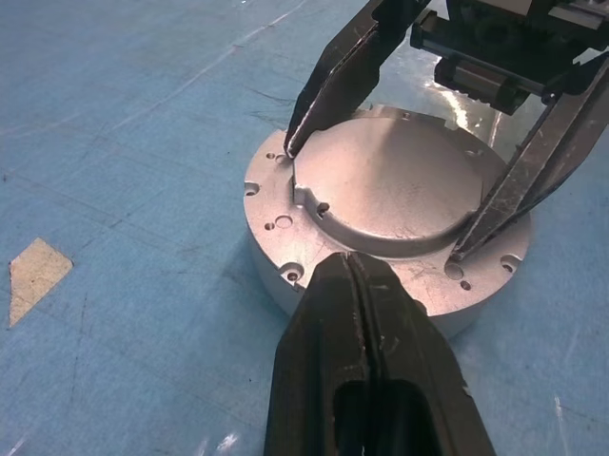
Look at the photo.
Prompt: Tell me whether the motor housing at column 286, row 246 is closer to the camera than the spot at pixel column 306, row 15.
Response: yes

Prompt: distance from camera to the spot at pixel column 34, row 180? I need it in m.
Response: Around 0.178 metres.

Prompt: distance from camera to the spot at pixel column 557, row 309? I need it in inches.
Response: About 5.4 inches from the camera.

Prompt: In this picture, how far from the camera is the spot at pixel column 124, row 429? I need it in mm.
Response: Somewhere near 113 millimetres.

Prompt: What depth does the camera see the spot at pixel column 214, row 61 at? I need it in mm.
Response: About 245 millimetres from the camera.

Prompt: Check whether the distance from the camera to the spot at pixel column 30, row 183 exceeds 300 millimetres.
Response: no

